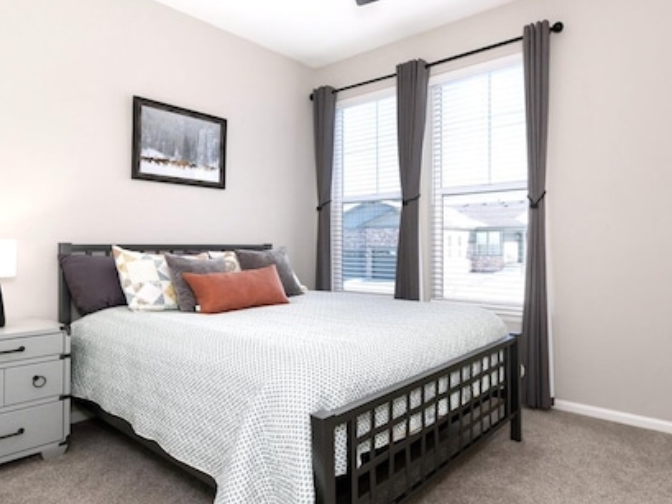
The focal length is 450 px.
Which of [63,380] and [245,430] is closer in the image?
[245,430]

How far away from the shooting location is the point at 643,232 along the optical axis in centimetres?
267

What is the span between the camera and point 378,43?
3.96 m

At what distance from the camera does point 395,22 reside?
3575mm

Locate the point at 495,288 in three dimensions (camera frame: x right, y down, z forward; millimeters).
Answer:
(1213, 275, 3358)

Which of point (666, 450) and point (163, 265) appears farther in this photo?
point (163, 265)

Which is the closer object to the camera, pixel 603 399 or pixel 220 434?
pixel 220 434

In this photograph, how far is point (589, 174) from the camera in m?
2.88

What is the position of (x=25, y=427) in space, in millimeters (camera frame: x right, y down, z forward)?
(-1517, 866, 2317)

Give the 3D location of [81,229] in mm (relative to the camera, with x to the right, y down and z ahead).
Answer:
(-1631, -146, 3027)

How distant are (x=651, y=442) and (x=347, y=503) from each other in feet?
6.42

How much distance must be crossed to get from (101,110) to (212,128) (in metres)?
0.83

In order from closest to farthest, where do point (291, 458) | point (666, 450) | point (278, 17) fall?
1. point (291, 458)
2. point (666, 450)
3. point (278, 17)

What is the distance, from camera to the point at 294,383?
4.77 feet

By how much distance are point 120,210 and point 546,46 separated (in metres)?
3.10

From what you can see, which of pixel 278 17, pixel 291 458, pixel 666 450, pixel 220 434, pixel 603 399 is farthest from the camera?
pixel 278 17

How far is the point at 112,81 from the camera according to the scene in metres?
3.15

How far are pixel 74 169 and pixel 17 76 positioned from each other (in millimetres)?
584

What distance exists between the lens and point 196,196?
364 centimetres

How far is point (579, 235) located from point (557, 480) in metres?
1.58

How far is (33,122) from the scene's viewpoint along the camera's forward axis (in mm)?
2817

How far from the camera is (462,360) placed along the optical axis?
6.64 ft

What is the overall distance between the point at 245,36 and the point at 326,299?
2.41m
